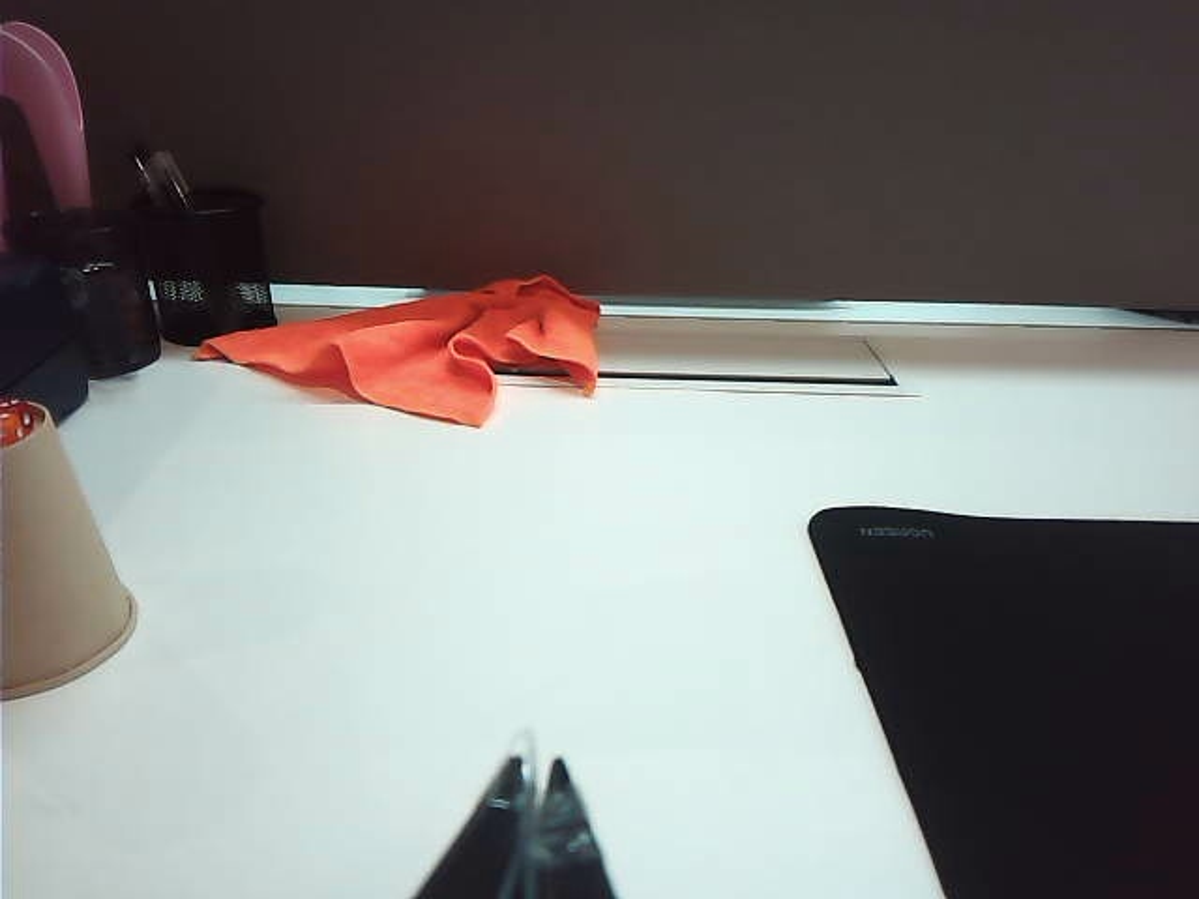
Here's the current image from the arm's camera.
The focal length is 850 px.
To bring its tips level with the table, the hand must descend 15.6 cm.
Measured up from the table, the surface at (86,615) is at 2.1 cm.
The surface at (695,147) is 13.7 cm above the table.
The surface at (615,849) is 0.0 cm above the table.
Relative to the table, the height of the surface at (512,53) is 19.7 cm.
